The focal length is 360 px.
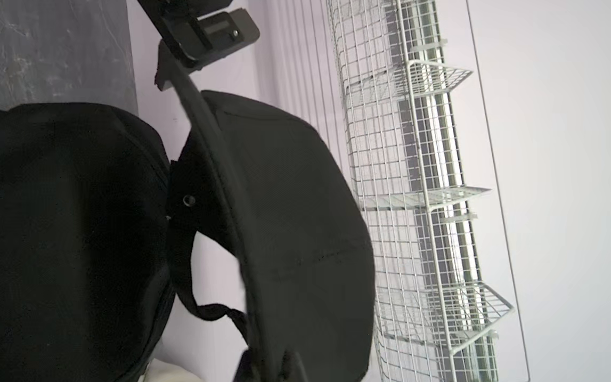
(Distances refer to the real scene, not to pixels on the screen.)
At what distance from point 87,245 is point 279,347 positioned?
0.14 metres

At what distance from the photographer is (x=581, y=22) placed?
473mm

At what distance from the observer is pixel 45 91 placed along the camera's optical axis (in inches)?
10.79

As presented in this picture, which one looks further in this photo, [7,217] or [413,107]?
[413,107]

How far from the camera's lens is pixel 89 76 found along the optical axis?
0.34 m

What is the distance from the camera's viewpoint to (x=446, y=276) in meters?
0.47

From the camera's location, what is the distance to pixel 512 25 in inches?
18.58

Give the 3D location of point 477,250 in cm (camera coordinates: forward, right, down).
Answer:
(46.3, 20.2, 6.5)

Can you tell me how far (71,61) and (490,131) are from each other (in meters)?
0.48

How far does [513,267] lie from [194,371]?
1.348 feet

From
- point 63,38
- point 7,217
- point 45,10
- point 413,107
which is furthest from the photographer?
point 413,107

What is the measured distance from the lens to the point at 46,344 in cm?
16.6

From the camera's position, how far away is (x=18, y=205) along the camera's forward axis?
16.6cm

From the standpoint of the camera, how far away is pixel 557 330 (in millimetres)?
466

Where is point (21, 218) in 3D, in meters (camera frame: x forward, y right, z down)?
(0.165, -0.144, 0.013)

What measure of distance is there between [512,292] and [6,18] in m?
0.57

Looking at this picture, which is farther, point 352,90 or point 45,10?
point 352,90
